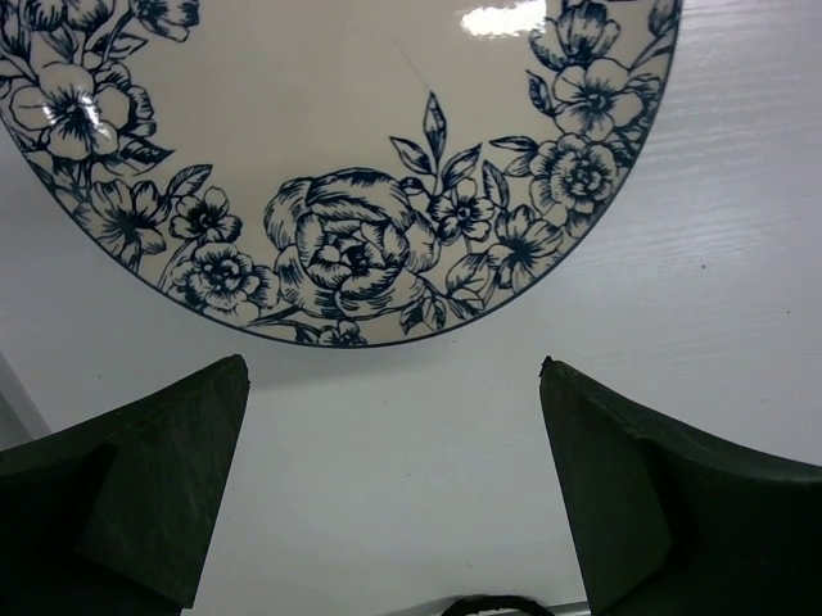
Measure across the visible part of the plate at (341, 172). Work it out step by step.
Physical span ~ 20.4 cm
Edge pixels: (36, 173), (627, 173)
Apparent span = 627 - 36 = 591 px
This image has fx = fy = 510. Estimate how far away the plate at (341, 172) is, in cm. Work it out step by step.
Depth = focal length * physical span / apparent span = 510 * 20.4 / 591 = 17.6 cm
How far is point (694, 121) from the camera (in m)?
0.20
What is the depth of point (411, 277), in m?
0.21
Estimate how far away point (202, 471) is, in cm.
11.8
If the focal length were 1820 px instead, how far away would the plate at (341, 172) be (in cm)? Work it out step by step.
Depth = focal length * physical span / apparent span = 1820 * 20.4 / 591 = 62.8 cm
